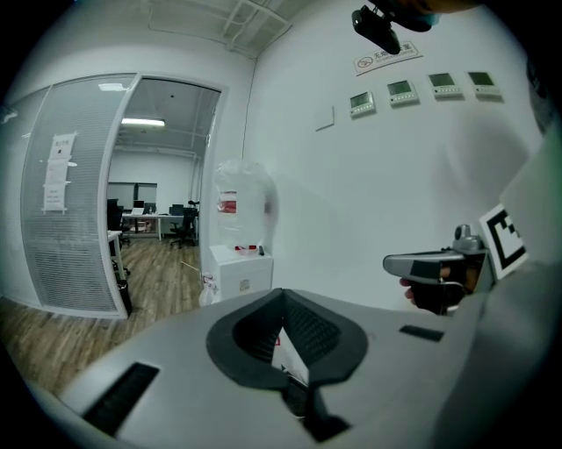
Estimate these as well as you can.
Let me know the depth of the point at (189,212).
roughly 3080 millimetres
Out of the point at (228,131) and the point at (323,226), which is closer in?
the point at (323,226)
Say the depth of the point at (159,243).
roughly 2964 millimetres
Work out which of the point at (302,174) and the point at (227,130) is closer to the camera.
the point at (302,174)
